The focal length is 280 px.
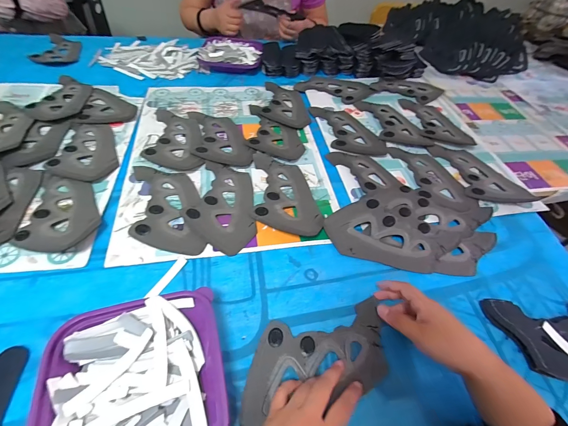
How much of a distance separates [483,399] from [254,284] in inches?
11.72

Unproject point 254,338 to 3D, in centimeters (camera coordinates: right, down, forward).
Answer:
(-3.9, 16.6, 37.4)

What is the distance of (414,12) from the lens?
117.1 centimetres

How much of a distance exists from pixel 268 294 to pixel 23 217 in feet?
1.392

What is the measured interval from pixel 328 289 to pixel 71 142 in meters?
0.599

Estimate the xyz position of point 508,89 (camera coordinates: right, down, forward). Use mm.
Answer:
(752, -415, 948)

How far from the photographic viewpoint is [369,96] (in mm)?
814

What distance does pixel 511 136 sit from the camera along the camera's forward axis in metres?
0.756

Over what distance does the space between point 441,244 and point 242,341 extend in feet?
1.180

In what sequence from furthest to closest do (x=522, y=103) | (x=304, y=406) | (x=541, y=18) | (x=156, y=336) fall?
(x=541, y=18) → (x=522, y=103) → (x=156, y=336) → (x=304, y=406)

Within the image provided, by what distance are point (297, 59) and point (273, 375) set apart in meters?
0.817

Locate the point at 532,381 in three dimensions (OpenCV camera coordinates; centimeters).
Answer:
(32.9, 22.3, 37.4)

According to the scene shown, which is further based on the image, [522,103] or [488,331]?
[522,103]

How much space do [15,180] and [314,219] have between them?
1.774 ft

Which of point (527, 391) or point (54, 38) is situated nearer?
point (527, 391)

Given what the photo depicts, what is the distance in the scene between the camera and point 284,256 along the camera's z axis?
0.458 meters

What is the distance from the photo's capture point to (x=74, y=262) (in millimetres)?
425

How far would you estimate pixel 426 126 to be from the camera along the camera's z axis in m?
0.725

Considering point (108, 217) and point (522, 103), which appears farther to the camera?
point (522, 103)

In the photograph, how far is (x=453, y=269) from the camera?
0.473 m

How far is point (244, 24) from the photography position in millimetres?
1088

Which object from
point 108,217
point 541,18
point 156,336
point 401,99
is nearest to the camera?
point 156,336

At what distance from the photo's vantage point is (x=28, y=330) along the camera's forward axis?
365mm
